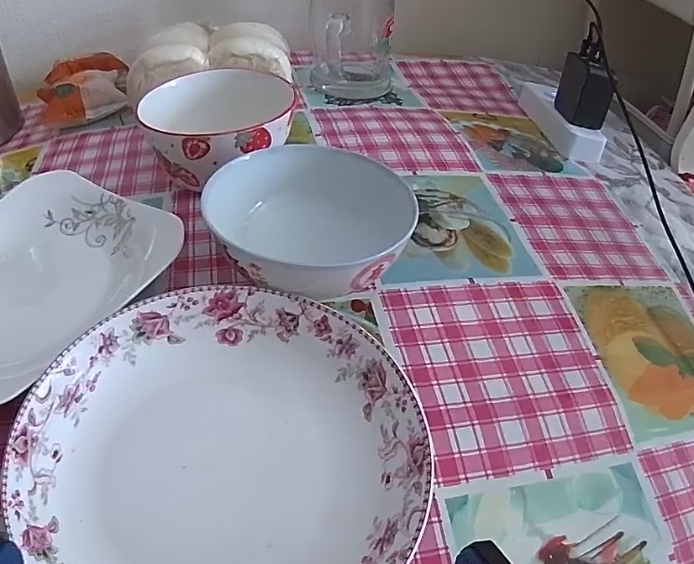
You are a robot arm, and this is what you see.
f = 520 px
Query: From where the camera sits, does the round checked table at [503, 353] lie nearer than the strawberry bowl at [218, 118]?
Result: Yes.
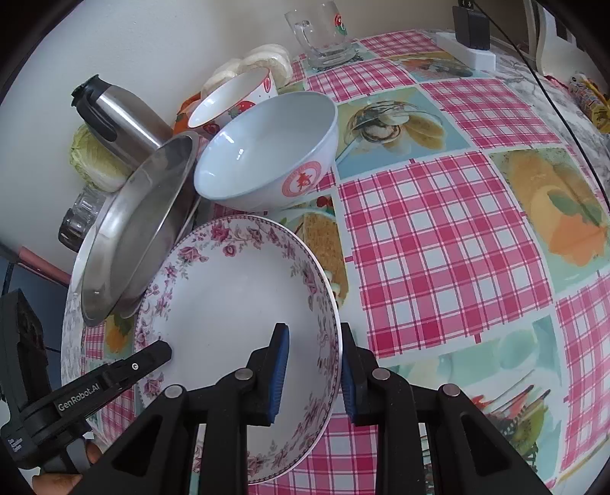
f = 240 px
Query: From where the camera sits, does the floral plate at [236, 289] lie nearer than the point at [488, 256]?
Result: No.
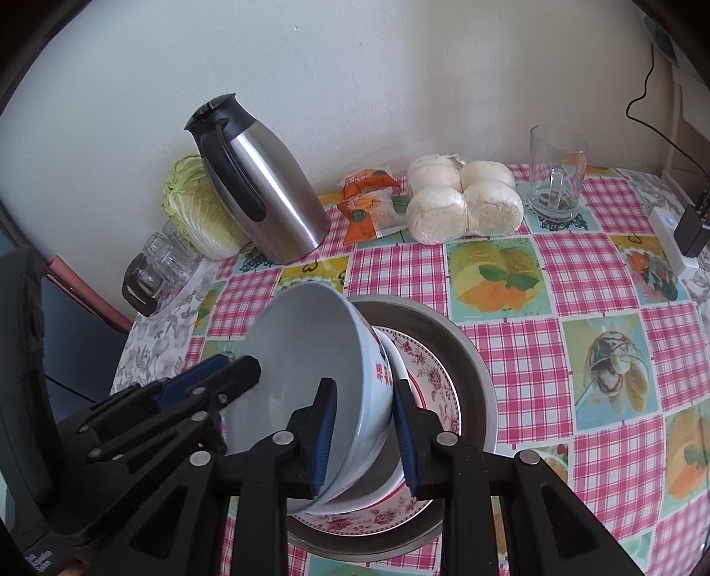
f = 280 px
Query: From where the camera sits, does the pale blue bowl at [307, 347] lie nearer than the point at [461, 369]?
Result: Yes.
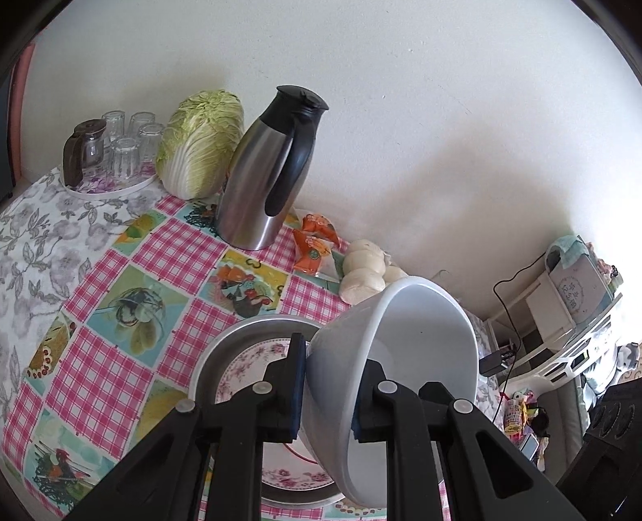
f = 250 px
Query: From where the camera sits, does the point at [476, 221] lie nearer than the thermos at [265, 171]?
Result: No.
